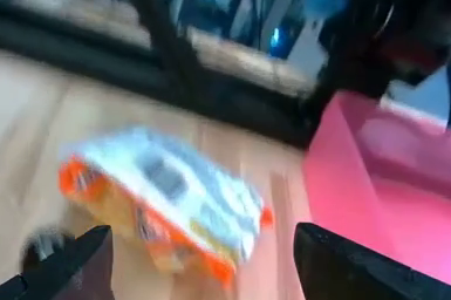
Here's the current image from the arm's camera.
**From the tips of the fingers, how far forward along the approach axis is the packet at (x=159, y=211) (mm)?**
68 mm.

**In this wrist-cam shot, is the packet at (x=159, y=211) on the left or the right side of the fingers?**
Left.

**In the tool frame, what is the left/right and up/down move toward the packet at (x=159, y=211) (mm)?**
19 mm left; 21 mm down.

